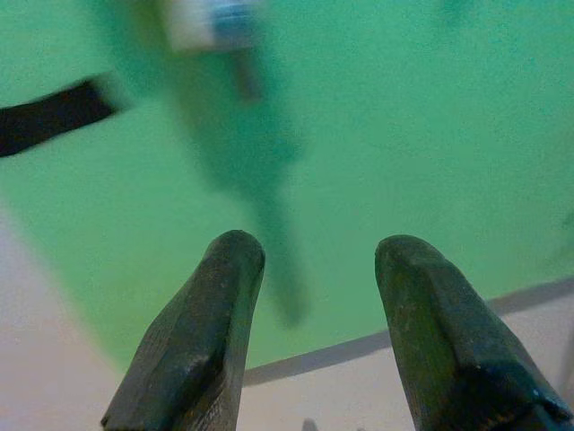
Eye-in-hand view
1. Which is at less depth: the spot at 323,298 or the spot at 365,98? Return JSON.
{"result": "spot at 365,98"}
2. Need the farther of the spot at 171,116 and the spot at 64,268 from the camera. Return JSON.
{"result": "spot at 64,268"}
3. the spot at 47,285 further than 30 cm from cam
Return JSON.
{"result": false}
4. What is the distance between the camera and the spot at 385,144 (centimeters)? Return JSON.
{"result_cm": 15.4}
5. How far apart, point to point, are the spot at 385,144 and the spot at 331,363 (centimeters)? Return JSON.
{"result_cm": 14.8}
